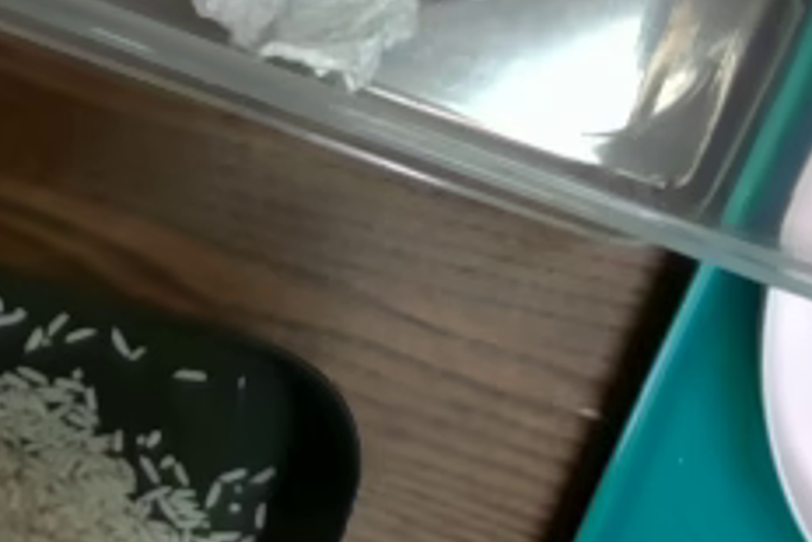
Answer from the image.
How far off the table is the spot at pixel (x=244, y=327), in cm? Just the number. 0.0
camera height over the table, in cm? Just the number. 26.0
